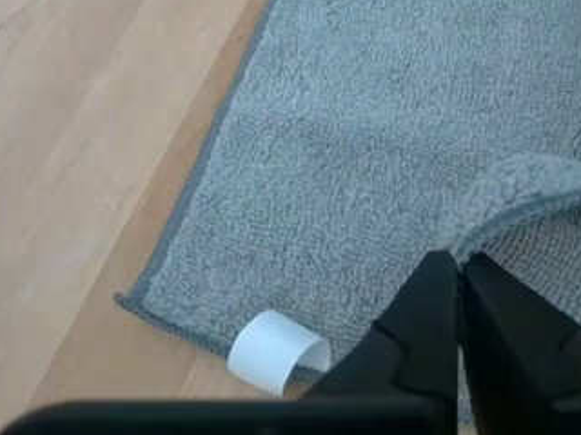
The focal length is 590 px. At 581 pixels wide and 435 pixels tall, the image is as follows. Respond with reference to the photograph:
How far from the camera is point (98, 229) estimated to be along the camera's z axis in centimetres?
22.8

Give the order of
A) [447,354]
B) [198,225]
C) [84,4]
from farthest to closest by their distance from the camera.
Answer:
[84,4]
[198,225]
[447,354]

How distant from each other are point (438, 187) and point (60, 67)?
16.9 centimetres

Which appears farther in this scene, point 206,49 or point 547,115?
point 206,49

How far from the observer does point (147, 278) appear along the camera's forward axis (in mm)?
215

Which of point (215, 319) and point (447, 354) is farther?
point (215, 319)

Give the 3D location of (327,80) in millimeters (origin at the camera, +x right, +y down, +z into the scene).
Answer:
(14, -53, 224)

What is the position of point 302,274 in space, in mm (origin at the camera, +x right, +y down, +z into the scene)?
(5, 19, 198)

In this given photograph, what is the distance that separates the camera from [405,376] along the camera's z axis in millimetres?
62

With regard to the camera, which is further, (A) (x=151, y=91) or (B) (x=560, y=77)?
(A) (x=151, y=91)

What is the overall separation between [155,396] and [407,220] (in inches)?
3.83

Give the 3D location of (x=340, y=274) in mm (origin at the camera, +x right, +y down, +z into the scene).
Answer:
(17, 18, 194)

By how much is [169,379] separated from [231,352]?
28 mm

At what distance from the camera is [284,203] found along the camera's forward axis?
210 millimetres

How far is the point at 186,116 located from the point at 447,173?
0.104 m

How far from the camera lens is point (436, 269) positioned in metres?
0.095

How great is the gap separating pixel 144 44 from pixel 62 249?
0.090 m

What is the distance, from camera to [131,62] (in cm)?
25.4

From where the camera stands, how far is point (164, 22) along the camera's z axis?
25.8 cm

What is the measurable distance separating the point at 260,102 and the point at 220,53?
0.031 m

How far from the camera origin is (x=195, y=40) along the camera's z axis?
249mm

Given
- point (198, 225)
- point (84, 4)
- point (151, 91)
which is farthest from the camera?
point (84, 4)

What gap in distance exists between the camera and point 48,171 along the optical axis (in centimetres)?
24.5
